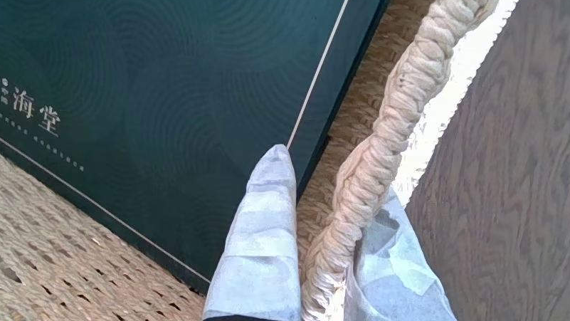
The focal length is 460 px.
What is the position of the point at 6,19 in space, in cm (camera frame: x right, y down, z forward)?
(-13.5, -6.8, 22.0)

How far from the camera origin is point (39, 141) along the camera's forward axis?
230 mm

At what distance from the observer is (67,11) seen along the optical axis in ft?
0.66

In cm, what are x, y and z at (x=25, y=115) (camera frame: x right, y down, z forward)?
(-13.3, -2.3, 23.0)

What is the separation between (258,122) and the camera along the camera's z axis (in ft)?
0.57

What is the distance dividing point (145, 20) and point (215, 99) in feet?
0.14

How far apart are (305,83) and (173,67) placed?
59mm

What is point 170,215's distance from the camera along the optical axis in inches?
8.12

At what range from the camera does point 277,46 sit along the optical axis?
0.16 meters

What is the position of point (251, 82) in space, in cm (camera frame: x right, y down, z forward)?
(-1.2, -2.9, 17.2)

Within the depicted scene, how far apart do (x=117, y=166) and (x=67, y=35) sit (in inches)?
2.45

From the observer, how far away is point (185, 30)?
0.591ft

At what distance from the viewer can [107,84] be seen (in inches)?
8.00

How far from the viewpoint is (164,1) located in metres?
0.18

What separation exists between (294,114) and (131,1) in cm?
8.5

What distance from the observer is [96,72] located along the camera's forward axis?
0.669 ft

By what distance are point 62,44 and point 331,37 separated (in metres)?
0.13

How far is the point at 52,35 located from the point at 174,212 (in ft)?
0.33
